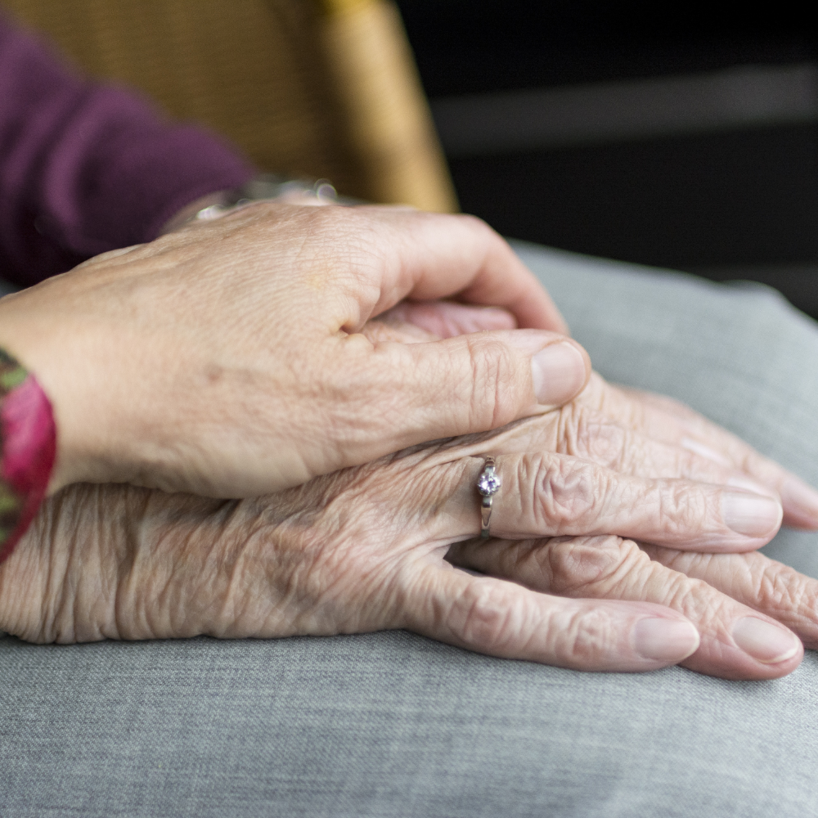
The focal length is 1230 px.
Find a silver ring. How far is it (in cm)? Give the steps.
Position in the image: (487, 493)
Opposite edges: (483, 538), (491, 457)
Size in the image = sqrt((491 - 483)^2 + (538 - 457)^2) = 81 px
Physical size ≈ 1.9 cm
Depth = focal length * physical size / size in the image = 1230 * 1.9 / 81 = 28.9 cm
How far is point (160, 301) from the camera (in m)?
0.272
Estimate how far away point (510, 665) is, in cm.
27.1
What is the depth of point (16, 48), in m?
0.413
